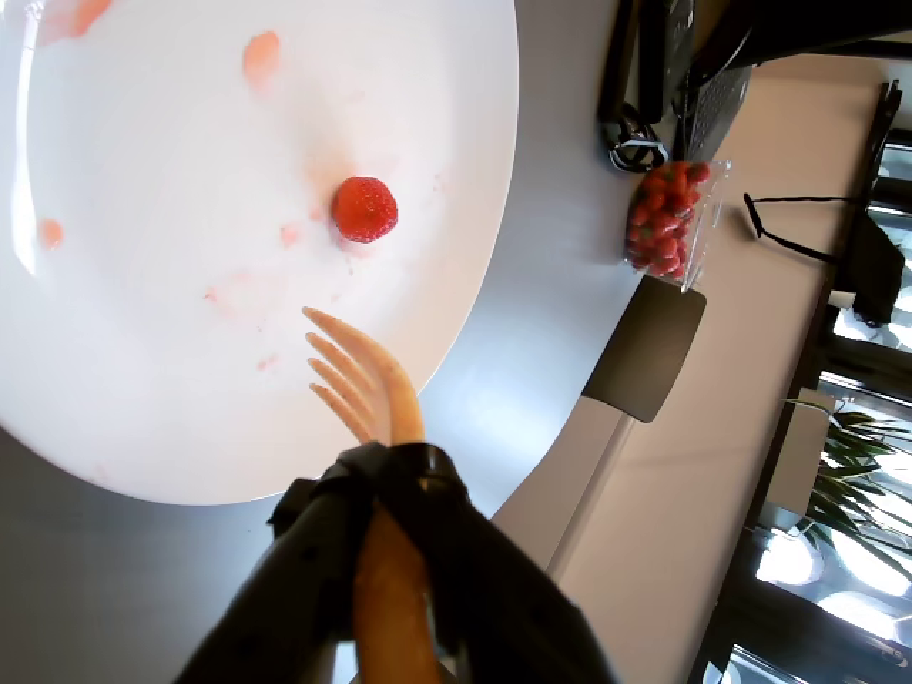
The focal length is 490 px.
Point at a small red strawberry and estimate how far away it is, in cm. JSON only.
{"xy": [366, 210], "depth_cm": 20.8}
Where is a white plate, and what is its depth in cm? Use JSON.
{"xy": [144, 358], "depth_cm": 16.3}
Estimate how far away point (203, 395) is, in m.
0.184
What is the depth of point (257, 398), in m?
0.205
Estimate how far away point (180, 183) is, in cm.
15.5
